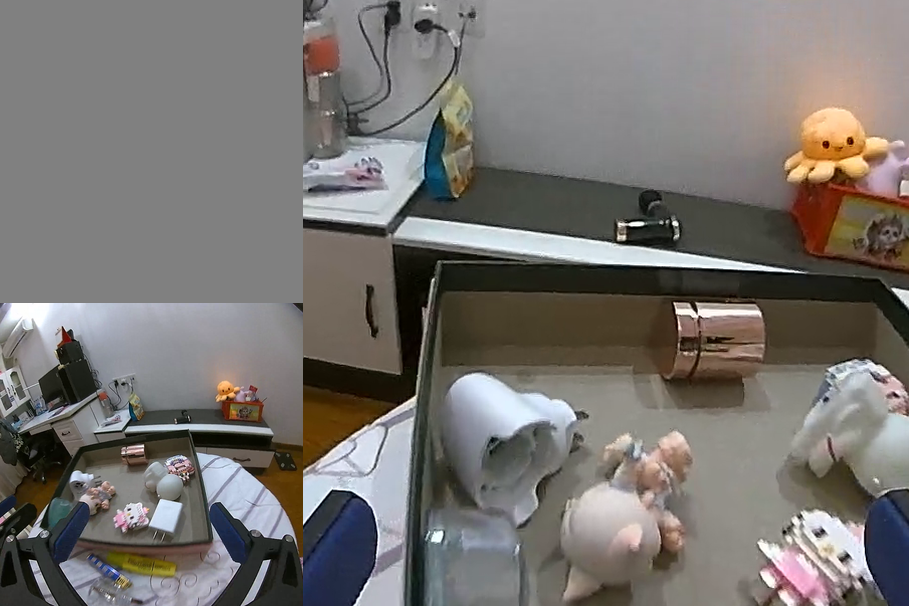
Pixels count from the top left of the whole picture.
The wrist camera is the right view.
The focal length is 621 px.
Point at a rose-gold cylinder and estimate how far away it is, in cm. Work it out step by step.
Pixel: (716, 341)
Endpoints: (713, 303), (713, 380)
Apparent span = 380 − 303 = 77 px
Actual span ≈ 4.3 cm
Distance = focal length × actual span ÷ apparent span = 621 × 4.3 ÷ 77 = 34.7 cm
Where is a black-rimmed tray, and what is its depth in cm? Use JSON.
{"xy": [419, 465], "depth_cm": 21.9}
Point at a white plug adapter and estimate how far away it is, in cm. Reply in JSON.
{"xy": [500, 444], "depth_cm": 25.0}
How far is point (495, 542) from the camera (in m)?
0.191
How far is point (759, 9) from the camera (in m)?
1.141
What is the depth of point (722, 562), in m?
0.255
